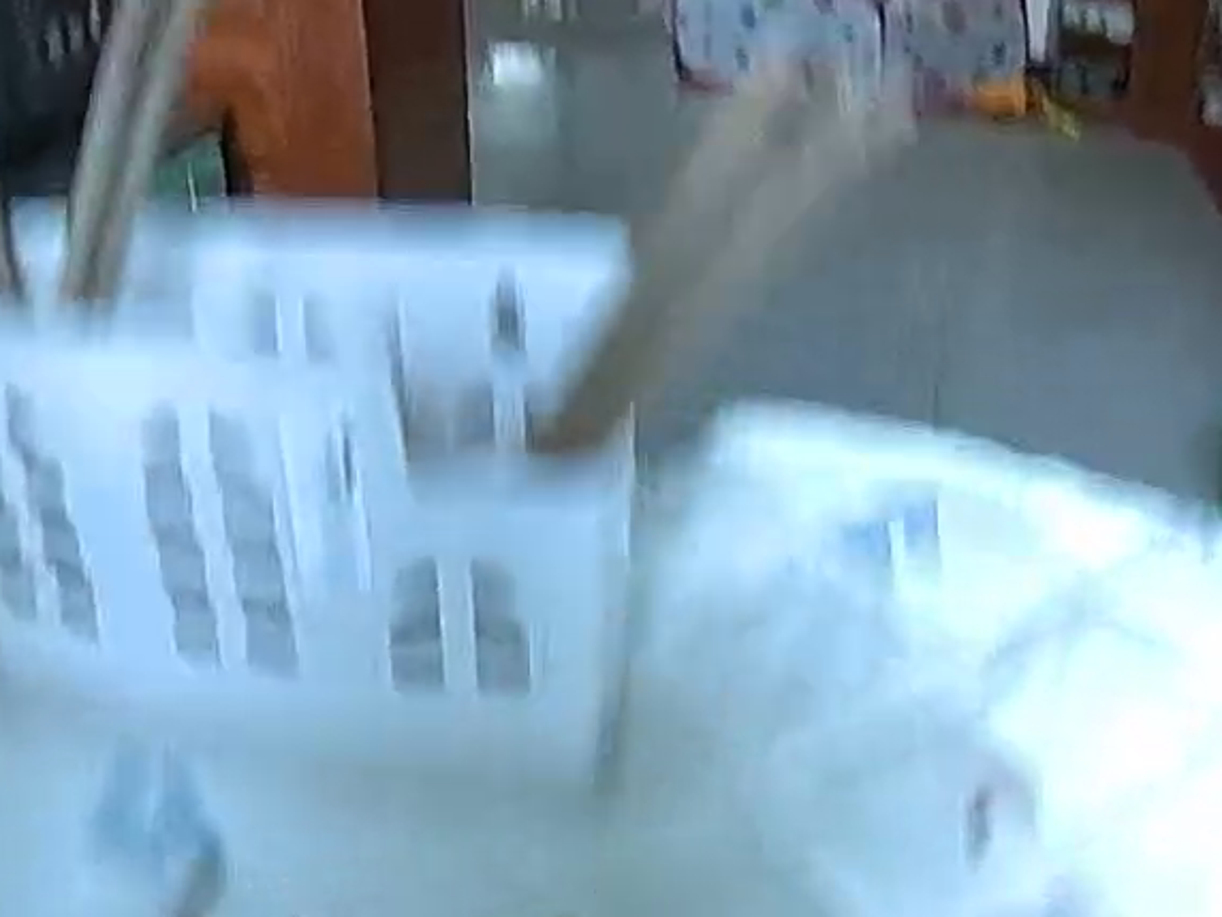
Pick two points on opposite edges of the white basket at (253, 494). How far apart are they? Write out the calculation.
True size ≈ 14.3 cm
Opposite edges: (242, 725), (276, 204)
Size in pixels = √((276 − 242)² + (725 − 204)²) = 522 px
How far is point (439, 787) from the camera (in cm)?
36.1
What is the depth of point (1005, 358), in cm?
225.0
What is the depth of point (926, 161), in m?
3.154
